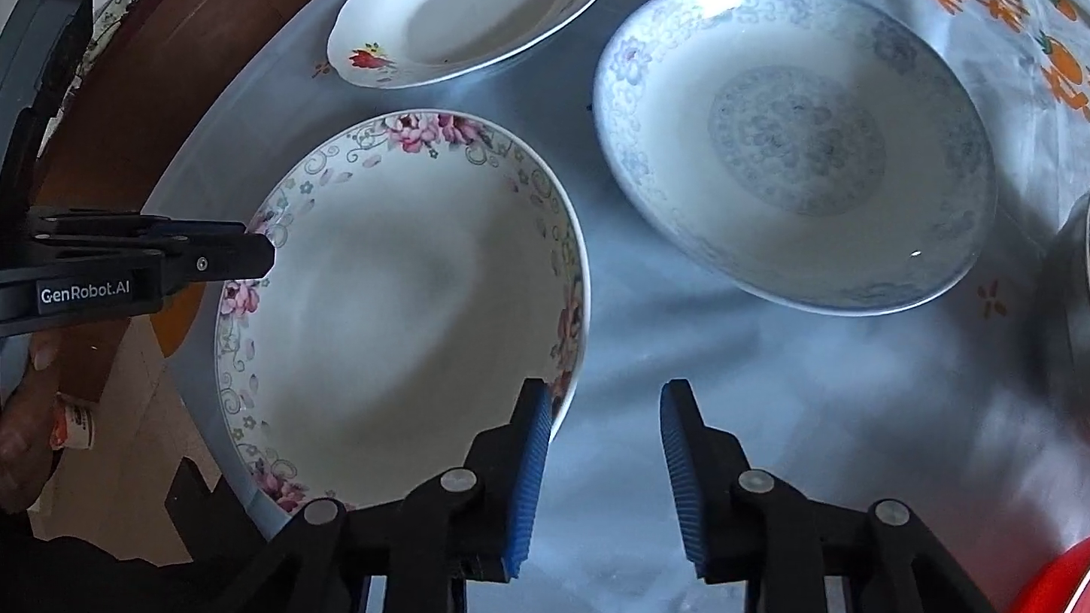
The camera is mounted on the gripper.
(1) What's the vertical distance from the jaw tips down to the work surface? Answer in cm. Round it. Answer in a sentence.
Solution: I'd estimate 3 cm.
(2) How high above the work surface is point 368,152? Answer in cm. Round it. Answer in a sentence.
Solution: It's 2 cm up.
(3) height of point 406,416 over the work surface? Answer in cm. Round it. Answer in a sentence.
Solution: Its height is 0 cm.
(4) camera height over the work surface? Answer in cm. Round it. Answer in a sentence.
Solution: The camera is at 17 cm.
